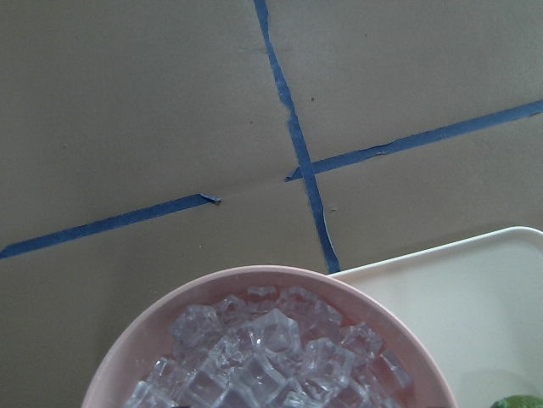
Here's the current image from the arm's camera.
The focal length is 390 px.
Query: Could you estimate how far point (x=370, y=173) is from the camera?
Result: 325 mm
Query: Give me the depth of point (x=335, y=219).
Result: 321 mm
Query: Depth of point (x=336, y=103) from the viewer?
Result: 336 mm
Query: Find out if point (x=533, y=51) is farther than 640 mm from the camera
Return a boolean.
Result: False
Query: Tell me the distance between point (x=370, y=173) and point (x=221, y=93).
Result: 146 mm
